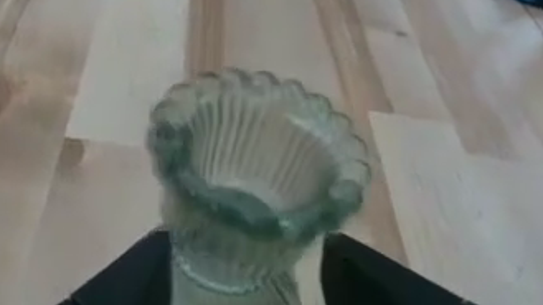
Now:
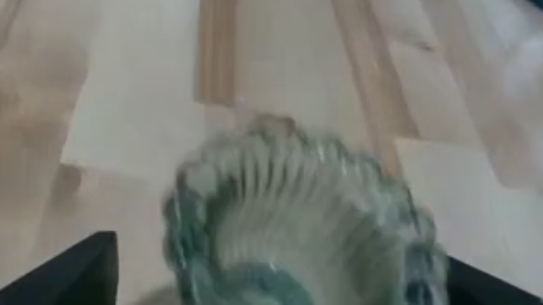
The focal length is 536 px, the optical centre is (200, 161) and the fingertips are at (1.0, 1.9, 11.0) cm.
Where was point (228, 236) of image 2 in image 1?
[202, 156]
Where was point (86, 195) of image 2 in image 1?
[90, 163]
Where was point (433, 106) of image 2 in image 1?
[405, 85]
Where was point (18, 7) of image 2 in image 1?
[25, 5]
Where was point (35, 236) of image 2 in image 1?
[46, 199]
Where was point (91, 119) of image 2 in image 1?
[93, 100]
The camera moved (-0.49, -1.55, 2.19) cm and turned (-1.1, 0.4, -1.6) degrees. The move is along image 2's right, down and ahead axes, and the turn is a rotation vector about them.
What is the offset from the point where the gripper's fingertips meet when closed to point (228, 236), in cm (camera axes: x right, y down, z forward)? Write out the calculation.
Match in image 1: (202, 156)
Lens distortion: small
Corrected for the turn = (202, 156) rotated by (1.1, -0.4, 1.6) degrees = (199, 146)
Disparity in y = 146 - 236 = -90 px
Pixels from centre = 146 - 161 = -15 px
Depth = (focal length * move down - pixels from centre * move ahead) / disparity = (536 * (-1.55) - (-15) * 2.19) / (-90) = (-830.8 - (-32.85)) / (-90) = -797.95 / (-90) = 8.9 cm
Right of the camera = (x - centre x) * depth / focal length = (228 - 200) * 8.9 / 536 = 0.5 cm
Down from the camera = (y - centre y) * depth / focal length = (236 - 161) * 8.9 / 536 = 1.2 cm
Offset = (right, down, depth) - fingertips = (0.5, 1.2, 8.9) - (1.0, 1.9, 11.0) = (-0.5, -0.7, -2.1) cm
If I closed now, would that point be between the fingertips? maybe
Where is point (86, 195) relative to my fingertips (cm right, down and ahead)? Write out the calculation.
Match in image 1: (90, 163)
Lens distortion: small
Corrected for the turn = (90, 163) rotated by (1.1, -0.4, 1.6) degrees = (86, 150)
Disparity in y = 150 - 195 = -45 px
Pixels from centre = 150 - 161 = -11 px
Depth = (focal length * move down - pixels from centre * move ahead) / disparity = (536 * (-1.55) - (-11) * 2.19) / (-45) = (-830.8 - (-24.09)) / (-45) = -806.71 / (-45) = 17.9 cm
Right of the camera = (x - centre x) * depth / focal length = (86 - 200) * 17.9 / 536 = -3.8 cm
Down from the camera = (y - centre y) * depth / focal length = (195 - 161) * 17.9 / 536 = 1.1 cm
Offset = (right, down, depth) - fingertips = (-3.8, 1.1, 17.9) - (1.0, 1.9, 11.0) = (-4.8, -0.8, 6.9) cm
If I closed now, would that point be between the fingertips? no
